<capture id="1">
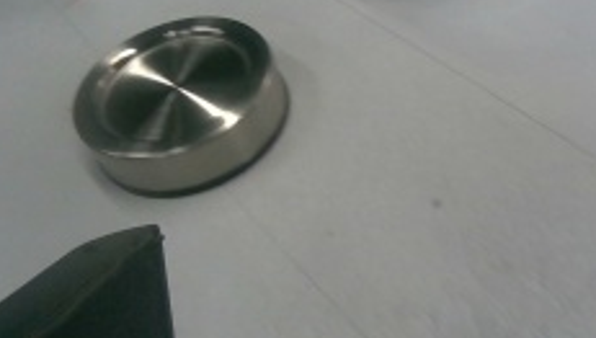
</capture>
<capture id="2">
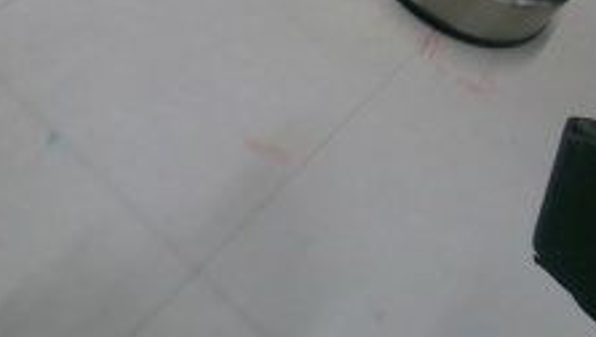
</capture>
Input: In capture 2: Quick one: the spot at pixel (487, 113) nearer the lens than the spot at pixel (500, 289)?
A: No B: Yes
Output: A
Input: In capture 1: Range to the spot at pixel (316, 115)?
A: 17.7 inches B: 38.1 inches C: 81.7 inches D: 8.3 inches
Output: D
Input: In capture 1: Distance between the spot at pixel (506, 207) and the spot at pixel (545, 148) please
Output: 1.1 inches.
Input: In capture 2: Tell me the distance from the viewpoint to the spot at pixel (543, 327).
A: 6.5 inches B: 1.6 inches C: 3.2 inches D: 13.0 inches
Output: A
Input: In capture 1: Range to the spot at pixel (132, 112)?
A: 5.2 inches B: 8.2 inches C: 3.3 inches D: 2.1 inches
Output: B
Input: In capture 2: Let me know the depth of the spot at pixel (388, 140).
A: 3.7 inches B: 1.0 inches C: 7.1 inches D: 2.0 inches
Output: C
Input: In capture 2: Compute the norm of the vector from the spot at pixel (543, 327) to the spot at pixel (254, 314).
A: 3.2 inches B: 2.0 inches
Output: A
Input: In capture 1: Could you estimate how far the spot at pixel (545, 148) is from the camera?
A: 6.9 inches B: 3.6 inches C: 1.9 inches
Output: A
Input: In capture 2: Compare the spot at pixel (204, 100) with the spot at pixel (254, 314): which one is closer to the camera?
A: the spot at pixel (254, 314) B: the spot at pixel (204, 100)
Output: A
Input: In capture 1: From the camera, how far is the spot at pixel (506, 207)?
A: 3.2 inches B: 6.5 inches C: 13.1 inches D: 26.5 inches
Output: B
